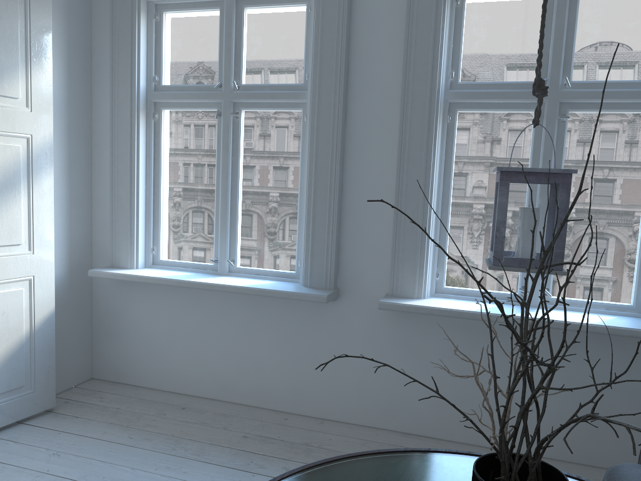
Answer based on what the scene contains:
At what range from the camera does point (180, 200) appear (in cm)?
336

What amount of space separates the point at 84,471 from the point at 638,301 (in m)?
2.67

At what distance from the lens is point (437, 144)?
9.15ft

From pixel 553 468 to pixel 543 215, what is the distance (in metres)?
0.82

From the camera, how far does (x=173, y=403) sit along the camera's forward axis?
324cm

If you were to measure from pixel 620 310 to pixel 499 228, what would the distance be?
1.35 meters

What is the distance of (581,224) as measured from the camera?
2.71 metres

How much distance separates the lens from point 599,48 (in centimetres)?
261

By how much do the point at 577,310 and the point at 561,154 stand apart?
763 mm

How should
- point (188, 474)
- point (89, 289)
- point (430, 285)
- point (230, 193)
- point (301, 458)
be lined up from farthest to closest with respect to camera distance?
point (89, 289), point (230, 193), point (430, 285), point (301, 458), point (188, 474)

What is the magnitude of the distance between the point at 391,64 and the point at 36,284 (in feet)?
7.08

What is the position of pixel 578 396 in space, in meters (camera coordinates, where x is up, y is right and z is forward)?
(-0.71, 1.26, 2.71)

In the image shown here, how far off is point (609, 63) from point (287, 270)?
1.93m

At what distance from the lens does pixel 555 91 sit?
8.65ft

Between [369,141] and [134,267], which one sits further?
[134,267]

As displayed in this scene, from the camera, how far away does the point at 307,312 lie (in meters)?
3.10

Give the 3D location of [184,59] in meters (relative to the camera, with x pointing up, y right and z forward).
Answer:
(1.12, -0.80, 3.26)

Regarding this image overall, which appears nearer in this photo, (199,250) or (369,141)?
(369,141)

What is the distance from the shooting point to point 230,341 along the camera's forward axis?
326 cm

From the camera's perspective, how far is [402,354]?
296 centimetres

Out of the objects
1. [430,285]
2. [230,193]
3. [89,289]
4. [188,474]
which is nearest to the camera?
[188,474]

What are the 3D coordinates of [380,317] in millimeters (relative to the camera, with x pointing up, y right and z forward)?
(-356, 324, 2973)
